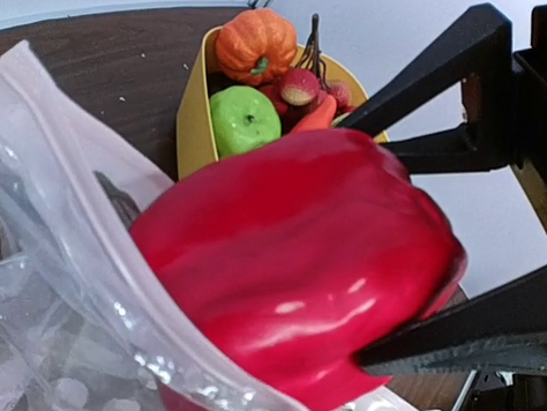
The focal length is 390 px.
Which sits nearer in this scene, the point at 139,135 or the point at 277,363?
the point at 277,363

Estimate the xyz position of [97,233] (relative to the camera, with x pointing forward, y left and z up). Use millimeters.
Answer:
(87, 42, -6)

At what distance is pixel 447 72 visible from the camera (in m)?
0.11

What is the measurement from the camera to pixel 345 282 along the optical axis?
84mm

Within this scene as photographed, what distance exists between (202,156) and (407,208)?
22.7 centimetres

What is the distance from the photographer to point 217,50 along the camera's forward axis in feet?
1.17

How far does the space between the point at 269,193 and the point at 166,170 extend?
0.31 metres

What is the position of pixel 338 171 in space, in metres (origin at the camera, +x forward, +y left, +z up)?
(0.103, -0.017, 0.009)

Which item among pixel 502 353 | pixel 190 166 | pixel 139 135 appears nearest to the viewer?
pixel 502 353

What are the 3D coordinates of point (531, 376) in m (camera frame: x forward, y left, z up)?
(0.354, -0.303, -0.199)

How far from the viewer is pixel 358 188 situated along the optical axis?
0.326 feet

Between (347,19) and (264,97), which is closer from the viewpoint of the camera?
(264,97)

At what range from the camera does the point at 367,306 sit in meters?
0.08

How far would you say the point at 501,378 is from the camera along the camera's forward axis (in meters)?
0.48

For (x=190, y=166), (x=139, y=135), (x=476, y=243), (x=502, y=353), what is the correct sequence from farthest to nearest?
(x=476, y=243)
(x=139, y=135)
(x=190, y=166)
(x=502, y=353)

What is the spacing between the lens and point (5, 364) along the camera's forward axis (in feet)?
0.74

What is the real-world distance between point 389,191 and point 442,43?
0.179 feet

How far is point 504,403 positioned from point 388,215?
45.9 centimetres

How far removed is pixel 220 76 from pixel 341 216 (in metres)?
0.33

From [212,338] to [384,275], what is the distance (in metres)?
0.04

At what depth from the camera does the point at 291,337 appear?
0.08 metres

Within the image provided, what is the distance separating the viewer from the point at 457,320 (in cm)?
7.3

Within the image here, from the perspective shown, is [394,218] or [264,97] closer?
[394,218]
